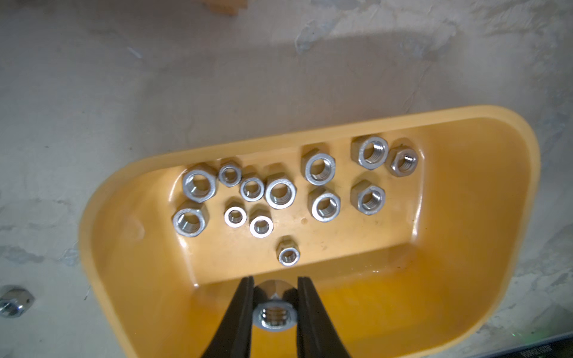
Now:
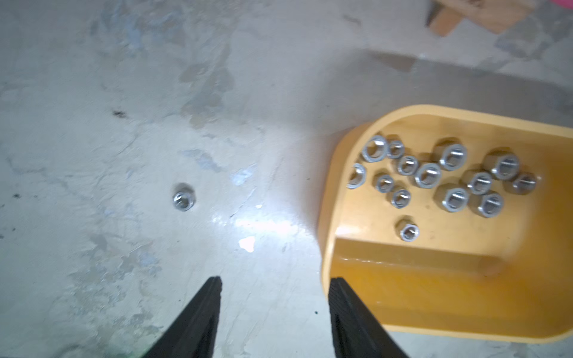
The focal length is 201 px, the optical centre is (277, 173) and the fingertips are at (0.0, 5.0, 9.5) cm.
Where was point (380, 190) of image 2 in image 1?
[234, 224]
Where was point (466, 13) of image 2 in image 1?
out of view
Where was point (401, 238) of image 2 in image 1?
[281, 264]
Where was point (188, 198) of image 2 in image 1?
[15, 302]
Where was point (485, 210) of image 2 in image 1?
[364, 208]
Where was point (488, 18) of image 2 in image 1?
out of view
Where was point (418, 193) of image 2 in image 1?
[282, 211]
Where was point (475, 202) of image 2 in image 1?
[354, 200]
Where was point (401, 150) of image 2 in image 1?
[238, 175]
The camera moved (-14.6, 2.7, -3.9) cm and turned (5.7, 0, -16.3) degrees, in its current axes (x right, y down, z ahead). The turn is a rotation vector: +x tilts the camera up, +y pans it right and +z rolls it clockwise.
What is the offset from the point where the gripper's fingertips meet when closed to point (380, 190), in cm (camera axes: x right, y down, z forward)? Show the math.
Match in image 1: (234, 224)
Lens distortion: small
With the camera's turn undone = (234, 224) rotated by (-5.7, 0, 16.3) degrees = (217, 231)
Parallax in x = 217 - 380 = -163 px
Pixels from centre = 217 - 277 = -60 px
Depth = (focal length * move right - pixels from centre * move ahead) / parallax = (201 * (-14.6) - (-60) * (-3.9)) / (-163) = (-2934.6 - 234) / (-163) = -3168.6 / (-163) = 19.4 cm
Right of the camera ≈ 10.0 cm
Down from the camera ≈ 1.5 cm
Offset = (right, down, depth) - fingertips = (10.0, 1.5, 19.4) - (0.0, 5.0, 9.5) = (10.0, -3.5, 9.9) cm
Would the fingertips close on that exact spot? no
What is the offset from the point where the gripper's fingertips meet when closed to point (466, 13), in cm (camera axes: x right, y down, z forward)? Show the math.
Match in image 1: out of view, so can't triangulate
Estimated depth ≈ 13.2 cm
Right of the camera ≈ 12.5 cm
Down from the camera ≈ -9.9 cm
Offset = (right, down, depth) - fingertips = (12.5, -9.9, 13.2) - (0.0, 5.0, 9.5) = (12.5, -14.9, 3.7) cm
Would the fingertips close on that exact spot? no
